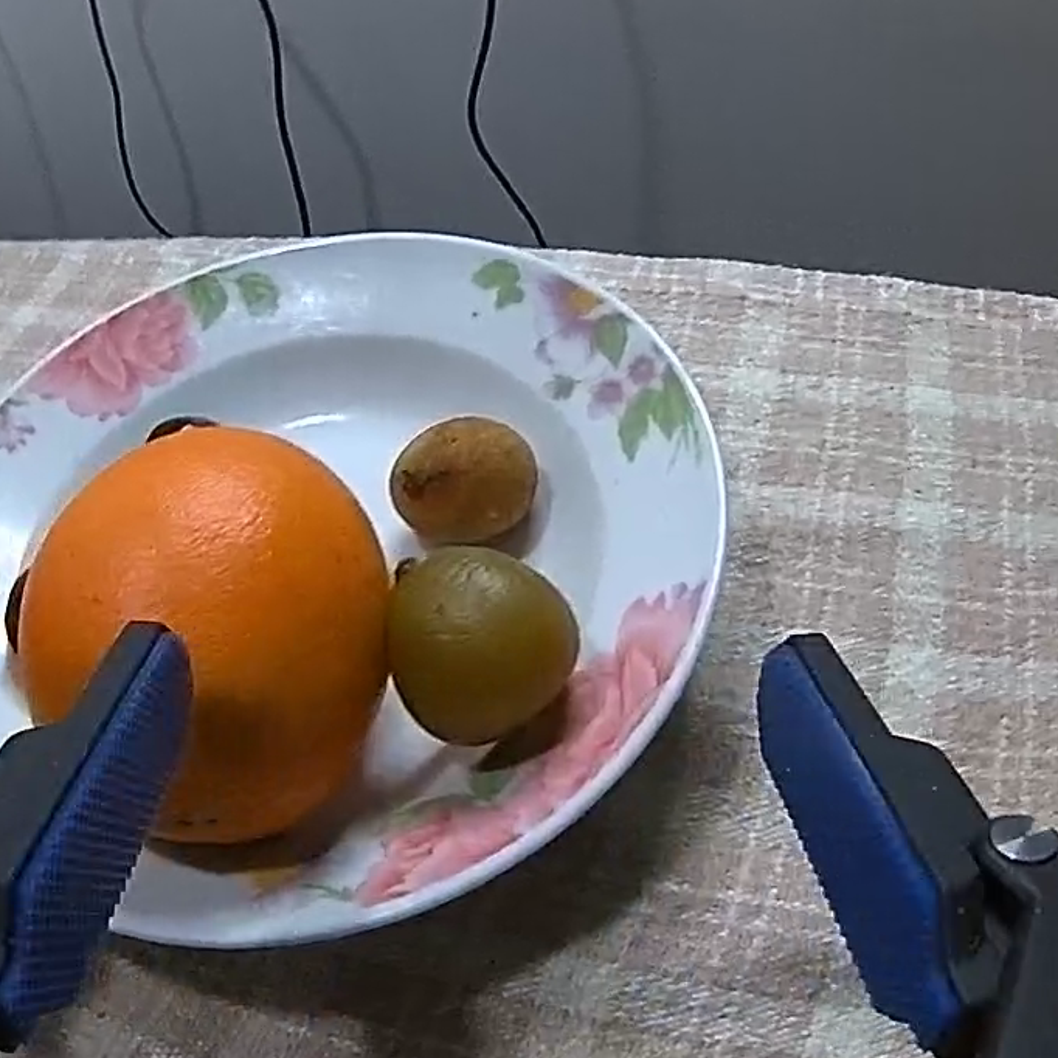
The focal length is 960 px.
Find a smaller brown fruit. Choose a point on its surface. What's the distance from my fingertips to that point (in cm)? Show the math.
Where the fingertips would meet: pixel (476, 657), depth ≈ 12.9 cm
Smaller brown fruit: pixel (466, 480), depth ≈ 19.5 cm
Ahead = object depth − fingertip depth = 19.5 − 12.9 = 6.6 cm
Right of the fingertips ≈ -0.2 cm
Down from the fingertips ≈ -1.9 cm
Distance = √(ahead² + right² + down²) = √(6.6² + (-0.2)² + (-1.9)²) = 6.9 cm
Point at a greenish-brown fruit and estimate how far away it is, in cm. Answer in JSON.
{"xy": [481, 643], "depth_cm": 14.4}
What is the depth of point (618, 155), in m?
0.461
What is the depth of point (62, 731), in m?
0.089
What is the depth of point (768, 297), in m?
0.262
